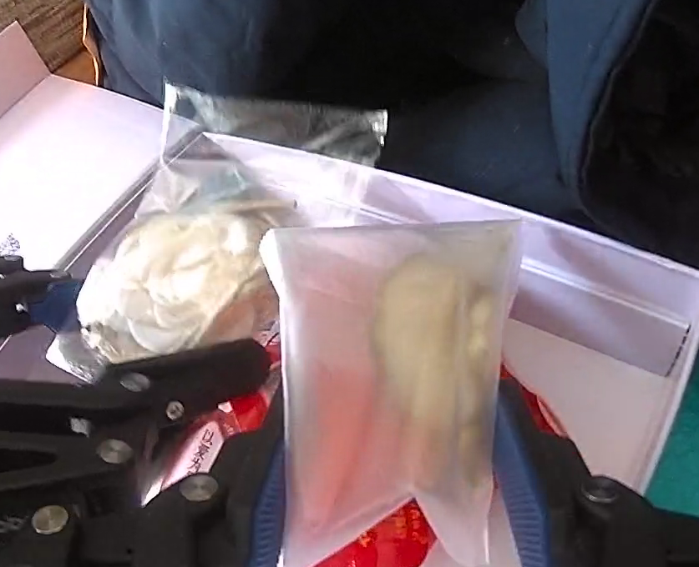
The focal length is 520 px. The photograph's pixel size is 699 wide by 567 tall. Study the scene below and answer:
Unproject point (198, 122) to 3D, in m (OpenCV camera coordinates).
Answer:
(-0.071, -0.073, 0.222)

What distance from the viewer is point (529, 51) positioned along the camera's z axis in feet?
0.518

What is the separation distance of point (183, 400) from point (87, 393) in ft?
0.090

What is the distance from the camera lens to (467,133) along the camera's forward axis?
0.174 meters

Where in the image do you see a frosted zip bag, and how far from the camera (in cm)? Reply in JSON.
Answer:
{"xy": [400, 378], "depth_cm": 11.0}

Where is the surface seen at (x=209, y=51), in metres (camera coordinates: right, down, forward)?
(-0.050, -0.079, 0.160)

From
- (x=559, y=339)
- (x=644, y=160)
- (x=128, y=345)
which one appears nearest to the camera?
(x=644, y=160)

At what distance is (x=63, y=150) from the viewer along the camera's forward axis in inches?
10.00

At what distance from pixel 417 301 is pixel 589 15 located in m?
0.077

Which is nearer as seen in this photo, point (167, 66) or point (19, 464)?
point (19, 464)

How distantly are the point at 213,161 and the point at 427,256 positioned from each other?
0.139 metres

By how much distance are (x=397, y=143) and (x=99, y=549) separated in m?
0.164

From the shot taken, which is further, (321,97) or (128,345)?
(321,97)

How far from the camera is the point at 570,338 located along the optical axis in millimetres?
170

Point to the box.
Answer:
[685, 329]

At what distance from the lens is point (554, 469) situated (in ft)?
0.270

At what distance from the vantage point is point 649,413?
145 millimetres

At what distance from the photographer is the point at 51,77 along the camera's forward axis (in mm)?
335

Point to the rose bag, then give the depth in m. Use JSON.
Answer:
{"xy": [174, 295], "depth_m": 0.156}

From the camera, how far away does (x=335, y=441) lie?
103 millimetres
